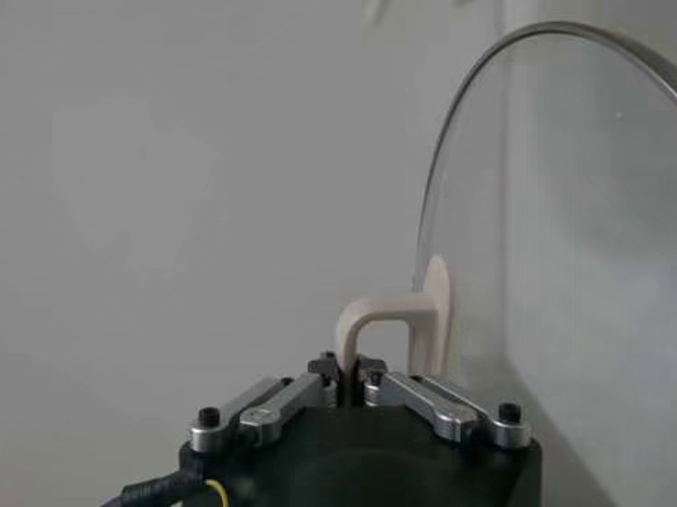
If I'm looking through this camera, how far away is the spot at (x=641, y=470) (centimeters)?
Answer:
about 35.1 centimeters
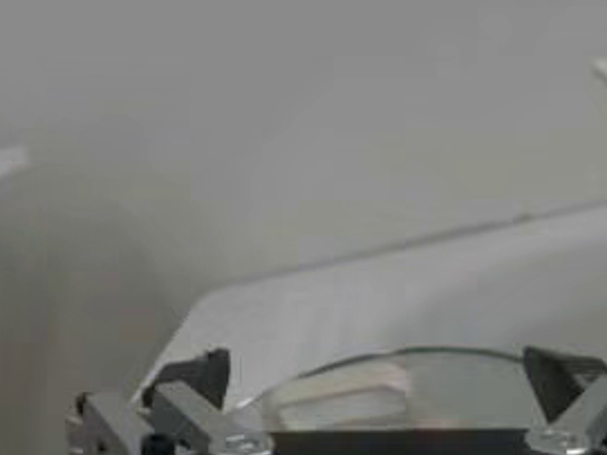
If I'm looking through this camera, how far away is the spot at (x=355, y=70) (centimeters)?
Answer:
about 71.6 centimeters
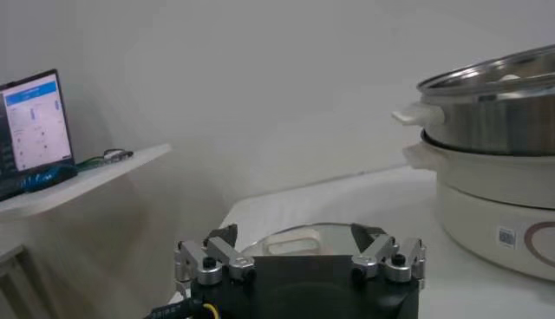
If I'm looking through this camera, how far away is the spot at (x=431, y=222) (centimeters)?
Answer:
about 45.7 centimeters
